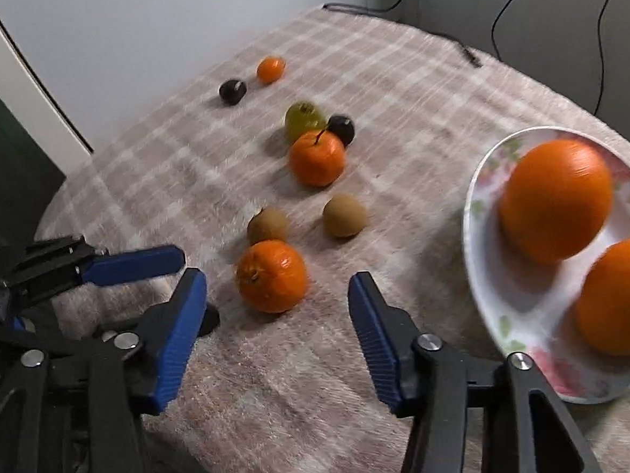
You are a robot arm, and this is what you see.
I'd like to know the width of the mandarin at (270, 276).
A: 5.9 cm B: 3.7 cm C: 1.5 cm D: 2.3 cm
B
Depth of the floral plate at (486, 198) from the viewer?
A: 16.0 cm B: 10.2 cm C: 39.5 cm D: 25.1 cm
A
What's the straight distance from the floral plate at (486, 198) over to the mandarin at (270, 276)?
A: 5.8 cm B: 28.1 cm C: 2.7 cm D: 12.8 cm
D
